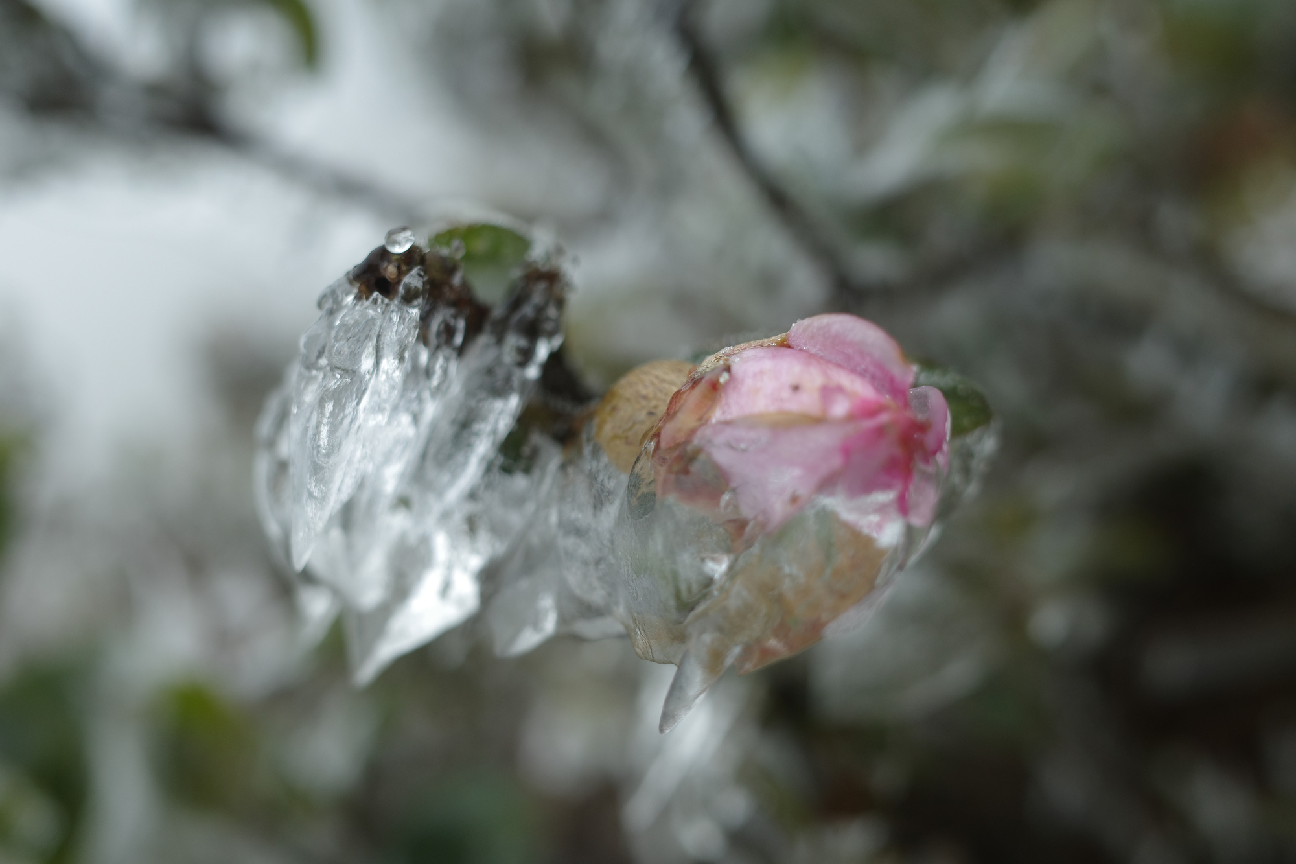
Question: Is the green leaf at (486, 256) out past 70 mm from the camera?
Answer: yes

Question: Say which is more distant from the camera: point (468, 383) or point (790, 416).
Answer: point (468, 383)

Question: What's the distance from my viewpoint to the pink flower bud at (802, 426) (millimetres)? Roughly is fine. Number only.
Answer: 83

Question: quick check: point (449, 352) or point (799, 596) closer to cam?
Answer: point (799, 596)

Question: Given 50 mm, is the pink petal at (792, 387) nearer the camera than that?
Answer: no

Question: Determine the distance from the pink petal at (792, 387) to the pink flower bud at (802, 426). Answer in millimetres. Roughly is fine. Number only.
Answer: 4

